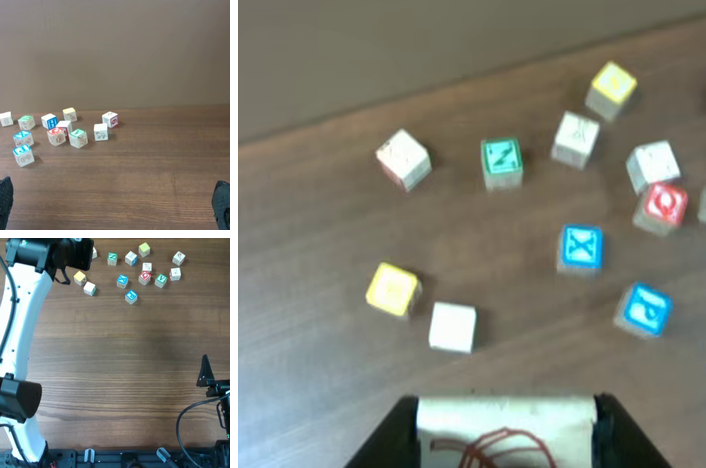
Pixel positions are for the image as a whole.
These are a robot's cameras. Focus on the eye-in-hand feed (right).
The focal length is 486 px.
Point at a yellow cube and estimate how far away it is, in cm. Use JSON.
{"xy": [393, 286], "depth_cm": 35.6}
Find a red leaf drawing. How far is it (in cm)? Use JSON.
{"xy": [510, 452], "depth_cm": 7.7}
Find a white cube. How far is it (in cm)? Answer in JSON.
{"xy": [453, 328], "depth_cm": 35.1}
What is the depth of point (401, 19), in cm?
34.7
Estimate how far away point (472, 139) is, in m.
0.424
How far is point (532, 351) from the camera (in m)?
0.378
